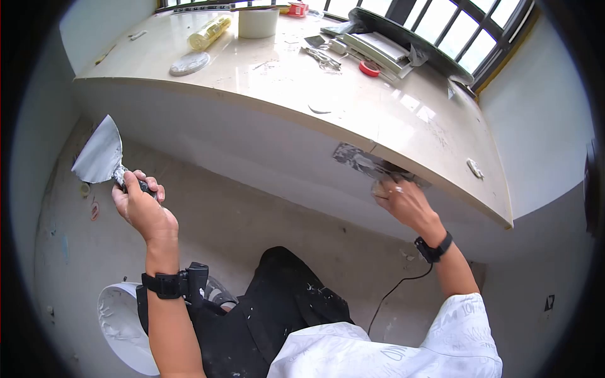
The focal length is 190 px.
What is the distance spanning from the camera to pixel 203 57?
33.6 cm

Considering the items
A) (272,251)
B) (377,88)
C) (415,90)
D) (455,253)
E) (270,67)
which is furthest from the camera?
(272,251)

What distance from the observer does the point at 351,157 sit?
1.358 ft

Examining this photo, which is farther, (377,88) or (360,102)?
(377,88)

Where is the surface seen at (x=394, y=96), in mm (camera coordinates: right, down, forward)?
(223, -224, 403)

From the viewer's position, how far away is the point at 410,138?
1.162 ft

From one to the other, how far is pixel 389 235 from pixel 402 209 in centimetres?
54.1

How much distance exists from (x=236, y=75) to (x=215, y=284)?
2.224 ft

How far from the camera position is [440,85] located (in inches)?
23.64

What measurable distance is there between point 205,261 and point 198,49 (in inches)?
29.43

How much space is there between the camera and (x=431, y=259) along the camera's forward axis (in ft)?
1.11

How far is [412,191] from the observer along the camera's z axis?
0.34 meters

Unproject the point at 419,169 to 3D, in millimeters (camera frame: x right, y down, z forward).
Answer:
(236, -37, 346)

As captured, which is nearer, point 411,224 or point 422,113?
point 411,224

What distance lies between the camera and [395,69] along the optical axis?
0.41 metres

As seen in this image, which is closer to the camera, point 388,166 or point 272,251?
point 388,166

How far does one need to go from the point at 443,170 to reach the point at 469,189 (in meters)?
0.11

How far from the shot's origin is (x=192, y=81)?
312 millimetres

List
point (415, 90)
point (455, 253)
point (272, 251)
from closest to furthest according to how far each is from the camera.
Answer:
point (455, 253) < point (415, 90) < point (272, 251)

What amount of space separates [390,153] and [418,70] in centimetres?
50.9

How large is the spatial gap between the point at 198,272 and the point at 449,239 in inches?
17.64

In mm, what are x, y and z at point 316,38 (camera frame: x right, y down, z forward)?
(33, -406, 414)

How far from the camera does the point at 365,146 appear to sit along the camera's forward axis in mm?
345
